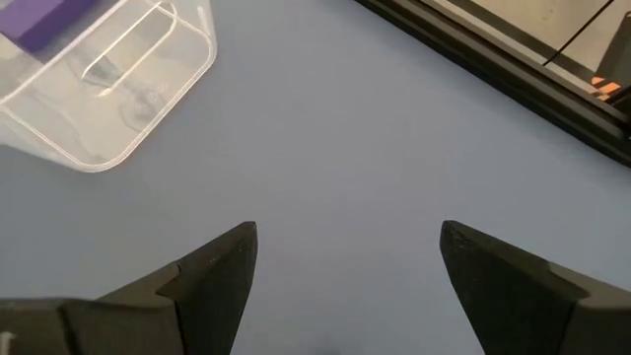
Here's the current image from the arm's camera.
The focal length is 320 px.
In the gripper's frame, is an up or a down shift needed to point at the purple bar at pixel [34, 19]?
Move up.

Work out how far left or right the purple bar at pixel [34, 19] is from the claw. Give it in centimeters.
I'd say 18.5 cm to the left.

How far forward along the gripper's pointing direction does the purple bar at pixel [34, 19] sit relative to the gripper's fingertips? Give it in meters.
About 0.121 m along the axis.

